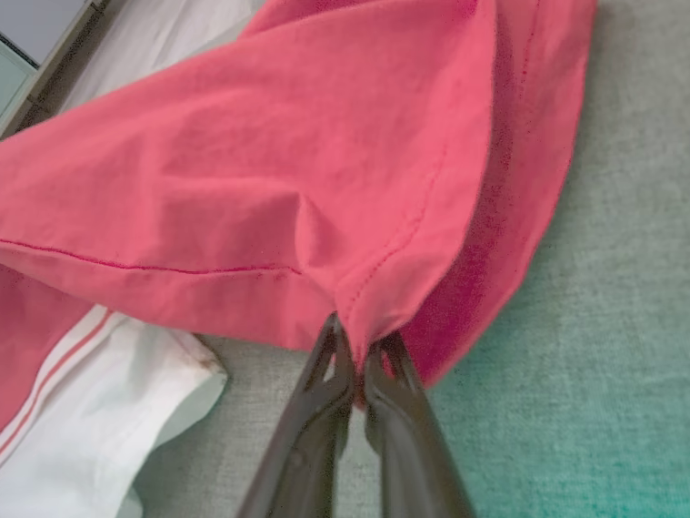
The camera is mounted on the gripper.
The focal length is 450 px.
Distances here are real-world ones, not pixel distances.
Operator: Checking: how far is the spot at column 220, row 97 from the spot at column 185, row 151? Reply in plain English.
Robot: In the real scene, the spot at column 220, row 97 and the spot at column 185, row 151 are separated by 0.022 metres, point to point.
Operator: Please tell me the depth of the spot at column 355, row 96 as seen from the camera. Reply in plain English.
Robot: Looking through the camera, the spot at column 355, row 96 is about 0.141 metres away.
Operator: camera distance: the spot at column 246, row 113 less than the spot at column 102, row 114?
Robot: yep
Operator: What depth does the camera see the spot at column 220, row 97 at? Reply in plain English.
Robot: The distance from the camera to the spot at column 220, row 97 is 0.152 metres.
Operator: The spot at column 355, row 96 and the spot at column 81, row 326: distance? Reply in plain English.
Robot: The spot at column 81, row 326 lies at a distance from the spot at column 355, row 96 of about 0.138 metres.
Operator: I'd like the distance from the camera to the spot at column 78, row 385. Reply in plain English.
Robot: The camera's distance to the spot at column 78, row 385 comes out to 0.168 metres.
